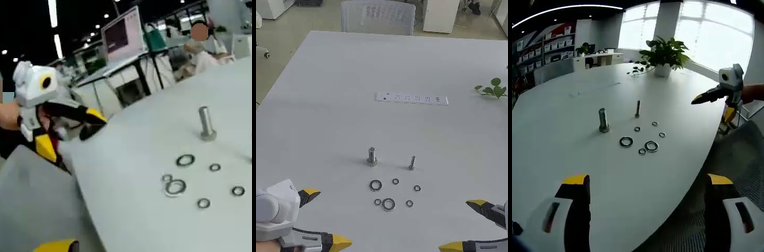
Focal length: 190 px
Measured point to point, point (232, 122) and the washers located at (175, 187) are two hundred eight millimetres apart.
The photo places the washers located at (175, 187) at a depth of two hundred seventy-one millimetres.
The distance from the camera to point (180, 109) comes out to five hundred thirty-nine millimetres.
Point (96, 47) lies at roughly four thousand five hundred sixty-four millimetres from the camera.
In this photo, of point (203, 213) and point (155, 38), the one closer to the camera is point (203, 213).
